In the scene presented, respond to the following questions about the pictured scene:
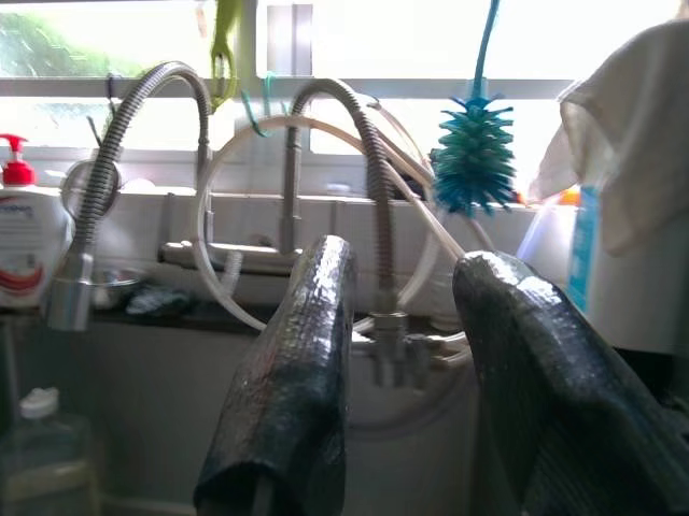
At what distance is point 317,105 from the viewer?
425 millimetres

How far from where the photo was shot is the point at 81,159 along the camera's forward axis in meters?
0.530

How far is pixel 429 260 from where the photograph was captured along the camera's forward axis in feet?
1.447

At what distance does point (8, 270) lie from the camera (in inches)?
18.13

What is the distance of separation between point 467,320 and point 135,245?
1.614 ft

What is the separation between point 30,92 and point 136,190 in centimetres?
19.3

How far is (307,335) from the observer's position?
6.4cm

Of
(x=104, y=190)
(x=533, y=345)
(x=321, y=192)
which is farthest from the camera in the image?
(x=321, y=192)

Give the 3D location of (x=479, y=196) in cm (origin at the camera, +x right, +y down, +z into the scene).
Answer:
(9.2, -3.9, 29.8)

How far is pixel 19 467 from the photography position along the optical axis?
41.2 centimetres

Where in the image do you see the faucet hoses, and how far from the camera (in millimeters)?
(379,185), 310 millimeters

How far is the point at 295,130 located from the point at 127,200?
22.2 centimetres

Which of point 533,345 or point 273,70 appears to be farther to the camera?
point 273,70

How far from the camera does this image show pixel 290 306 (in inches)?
2.77

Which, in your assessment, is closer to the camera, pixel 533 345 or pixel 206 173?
pixel 533 345

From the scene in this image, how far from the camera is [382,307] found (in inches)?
11.79

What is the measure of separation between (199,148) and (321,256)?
39.7 cm

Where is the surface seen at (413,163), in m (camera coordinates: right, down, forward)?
(0.052, -0.068, 0.329)
